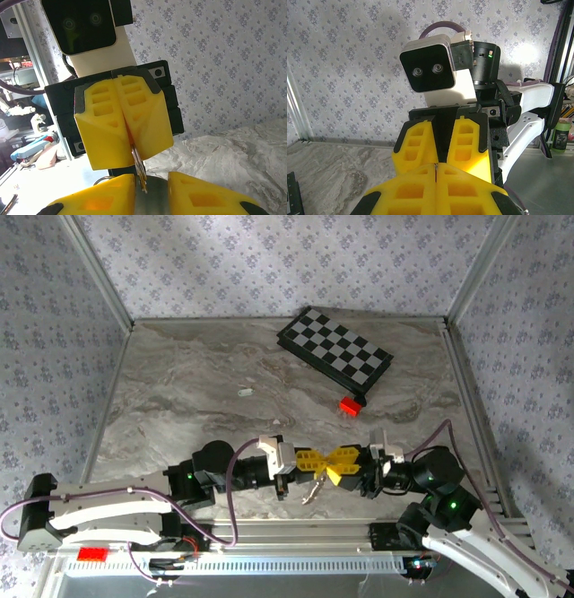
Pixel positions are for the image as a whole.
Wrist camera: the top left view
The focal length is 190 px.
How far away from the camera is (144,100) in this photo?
10.9 centimetres

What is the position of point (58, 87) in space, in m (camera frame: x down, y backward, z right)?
(-0.015, -0.147, -0.064)

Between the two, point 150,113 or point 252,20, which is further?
point 252,20

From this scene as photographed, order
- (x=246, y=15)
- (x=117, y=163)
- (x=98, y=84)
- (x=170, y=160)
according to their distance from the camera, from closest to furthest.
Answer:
(x=117, y=163), (x=98, y=84), (x=170, y=160), (x=246, y=15)

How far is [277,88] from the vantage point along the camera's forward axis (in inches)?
32.07

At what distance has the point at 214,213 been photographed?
0.058m

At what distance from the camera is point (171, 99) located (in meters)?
0.168

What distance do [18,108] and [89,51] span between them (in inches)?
46.92

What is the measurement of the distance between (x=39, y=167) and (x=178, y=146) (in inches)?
21.98

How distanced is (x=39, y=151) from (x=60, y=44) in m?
0.911

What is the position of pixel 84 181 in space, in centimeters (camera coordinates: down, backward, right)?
(25.0, -65.2, -19.9)

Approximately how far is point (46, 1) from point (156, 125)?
0.104 metres

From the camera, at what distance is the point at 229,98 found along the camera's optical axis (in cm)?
81.0

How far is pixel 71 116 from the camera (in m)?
0.153

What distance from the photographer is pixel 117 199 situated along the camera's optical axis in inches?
2.67

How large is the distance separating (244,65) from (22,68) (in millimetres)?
953

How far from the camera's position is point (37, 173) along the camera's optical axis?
760 millimetres

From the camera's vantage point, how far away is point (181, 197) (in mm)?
66

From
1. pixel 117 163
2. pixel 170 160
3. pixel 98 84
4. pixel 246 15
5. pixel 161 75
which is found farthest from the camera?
pixel 246 15

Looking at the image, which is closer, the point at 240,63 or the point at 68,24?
the point at 68,24

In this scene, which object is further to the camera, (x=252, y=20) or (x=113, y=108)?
(x=252, y=20)

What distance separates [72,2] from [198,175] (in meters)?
0.557

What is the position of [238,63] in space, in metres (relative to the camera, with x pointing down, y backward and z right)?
(-0.178, -0.773, 0.388)
